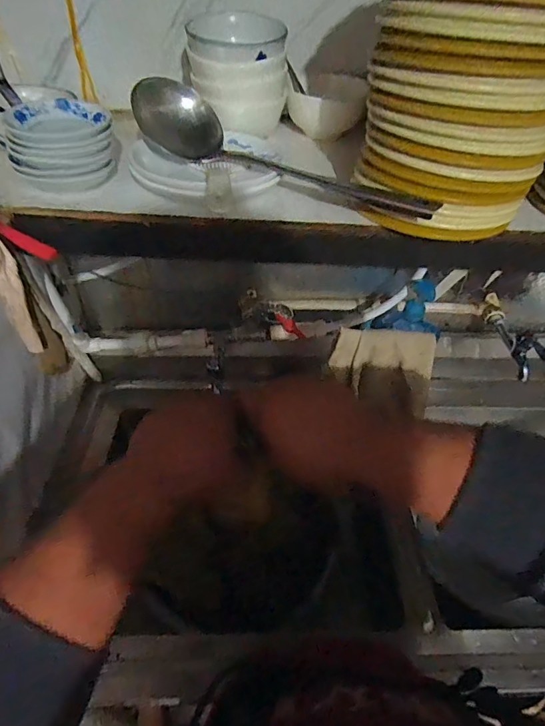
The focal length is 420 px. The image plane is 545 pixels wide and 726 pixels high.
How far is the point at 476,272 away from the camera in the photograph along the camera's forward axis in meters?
0.84

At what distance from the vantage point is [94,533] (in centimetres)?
74.0

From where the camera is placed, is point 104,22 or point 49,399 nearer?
point 104,22

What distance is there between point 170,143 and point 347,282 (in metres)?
0.48

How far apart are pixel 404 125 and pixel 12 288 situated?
38.8 centimetres

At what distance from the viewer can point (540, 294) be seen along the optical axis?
928 millimetres

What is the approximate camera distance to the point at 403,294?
72.9cm

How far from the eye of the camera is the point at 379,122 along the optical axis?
39.7cm

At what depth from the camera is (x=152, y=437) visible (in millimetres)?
893

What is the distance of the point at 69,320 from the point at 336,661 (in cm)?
64.0

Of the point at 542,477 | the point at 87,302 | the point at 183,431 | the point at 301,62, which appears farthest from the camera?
the point at 183,431

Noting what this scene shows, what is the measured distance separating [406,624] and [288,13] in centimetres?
84.2

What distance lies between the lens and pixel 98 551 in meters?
0.74

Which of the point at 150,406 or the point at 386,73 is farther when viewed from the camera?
the point at 150,406

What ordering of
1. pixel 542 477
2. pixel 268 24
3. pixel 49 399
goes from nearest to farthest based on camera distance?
pixel 542 477, pixel 268 24, pixel 49 399

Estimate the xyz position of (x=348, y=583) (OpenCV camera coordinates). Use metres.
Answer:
(0.116, 0.340, 0.652)

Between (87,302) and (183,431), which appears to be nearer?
(87,302)

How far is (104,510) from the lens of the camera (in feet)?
2.55

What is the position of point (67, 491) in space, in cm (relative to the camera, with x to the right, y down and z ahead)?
(-35.6, 22.3, 73.6)

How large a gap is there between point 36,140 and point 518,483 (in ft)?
1.63

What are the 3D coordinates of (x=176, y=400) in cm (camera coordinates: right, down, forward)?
(-21.4, 8.4, 94.0)

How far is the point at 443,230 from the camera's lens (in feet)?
1.29

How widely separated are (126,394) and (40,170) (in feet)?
1.83
